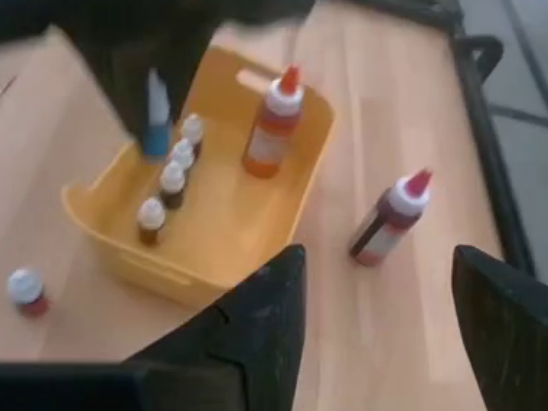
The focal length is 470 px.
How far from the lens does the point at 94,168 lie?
405mm

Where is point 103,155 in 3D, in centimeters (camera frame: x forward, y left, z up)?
(41.3, 14.3, 4.3)

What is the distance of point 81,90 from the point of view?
44.7cm

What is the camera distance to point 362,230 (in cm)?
39.3

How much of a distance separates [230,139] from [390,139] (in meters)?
0.182

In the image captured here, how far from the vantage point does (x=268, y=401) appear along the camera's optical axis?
77 mm

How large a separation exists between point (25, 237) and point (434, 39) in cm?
56.6

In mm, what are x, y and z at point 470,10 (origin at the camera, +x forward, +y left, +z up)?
(2544, -1127, 1116)

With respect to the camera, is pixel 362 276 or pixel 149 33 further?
pixel 362 276

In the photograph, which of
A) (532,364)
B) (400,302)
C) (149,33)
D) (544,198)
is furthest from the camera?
(544,198)

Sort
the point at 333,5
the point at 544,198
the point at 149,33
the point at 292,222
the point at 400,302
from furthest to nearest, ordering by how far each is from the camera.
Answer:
the point at 544,198 > the point at 333,5 > the point at 400,302 > the point at 292,222 > the point at 149,33

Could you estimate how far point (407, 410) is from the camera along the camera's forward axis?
13.82 inches

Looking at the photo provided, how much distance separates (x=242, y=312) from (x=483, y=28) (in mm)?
2838

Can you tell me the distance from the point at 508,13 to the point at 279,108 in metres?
2.879

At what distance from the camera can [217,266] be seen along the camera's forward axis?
37.6cm

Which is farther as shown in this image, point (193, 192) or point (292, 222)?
point (193, 192)

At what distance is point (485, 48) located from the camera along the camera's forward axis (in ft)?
2.042

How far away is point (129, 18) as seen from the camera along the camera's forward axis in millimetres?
187

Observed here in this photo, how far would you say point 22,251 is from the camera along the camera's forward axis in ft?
1.160

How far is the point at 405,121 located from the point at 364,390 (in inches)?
12.30

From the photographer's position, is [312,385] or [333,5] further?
[333,5]

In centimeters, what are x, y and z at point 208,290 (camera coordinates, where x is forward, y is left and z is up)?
(30.8, 4.1, -5.4)

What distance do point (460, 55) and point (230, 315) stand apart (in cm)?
65.0
